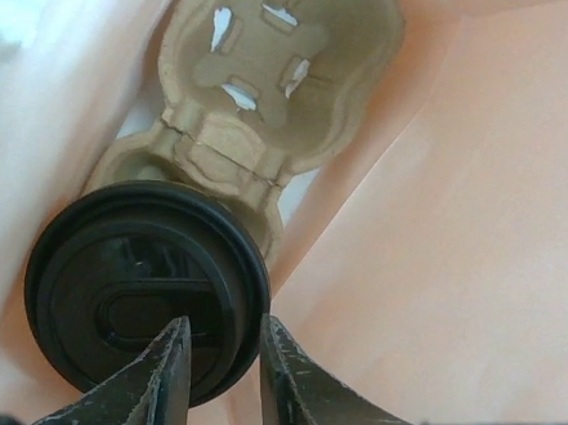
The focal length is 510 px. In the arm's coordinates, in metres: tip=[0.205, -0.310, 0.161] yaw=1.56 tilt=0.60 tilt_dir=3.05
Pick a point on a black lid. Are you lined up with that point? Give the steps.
Black lid: at (138, 255)
Where the gripper would land if it went straight down: (221, 299)
Gap right in the picture: about -0.028 m
Gap up in the picture: about 0.015 m
Picture right, in the arm's axes = (cos(yaw), sin(yaw)) = (cos(1.56), sin(1.56)) = (0.011, 1.000)
Picture up, in the arm's axes = (-sin(yaw), cos(yaw)) = (-1.000, 0.011)
Move = gap right * picture right + gap up * picture up = -0.028 * (0.011, 1.000) + 0.015 * (-1.000, 0.011) = (-0.015, -0.028) m
New position = tip + move = (0.205, -0.310) + (-0.015, -0.028) = (0.190, -0.338) m
Distance to move = sqrt((-0.015)^2 + (-0.028)^2) = 0.032 m
Lined up (within 0.02 m)? 0.032 >= 0.02, so no
